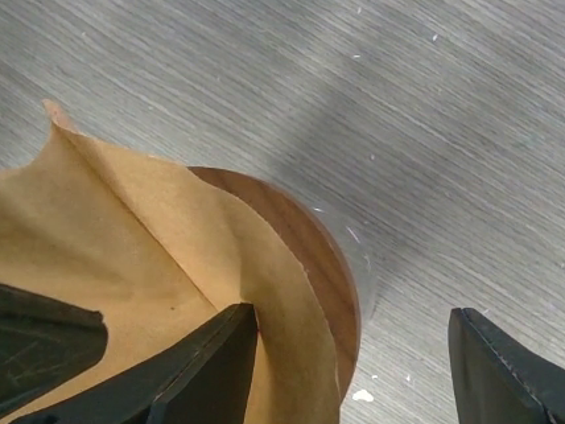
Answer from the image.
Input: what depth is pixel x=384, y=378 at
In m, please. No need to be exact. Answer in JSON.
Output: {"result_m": 0.30}
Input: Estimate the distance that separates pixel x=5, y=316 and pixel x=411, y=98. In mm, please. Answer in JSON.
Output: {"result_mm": 240}
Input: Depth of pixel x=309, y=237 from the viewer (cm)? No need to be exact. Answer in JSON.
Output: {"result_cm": 17}
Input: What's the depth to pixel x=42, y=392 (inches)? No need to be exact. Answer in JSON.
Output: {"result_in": 5}
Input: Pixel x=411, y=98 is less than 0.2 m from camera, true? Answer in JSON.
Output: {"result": false}
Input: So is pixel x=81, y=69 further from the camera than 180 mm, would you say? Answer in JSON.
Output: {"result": true}
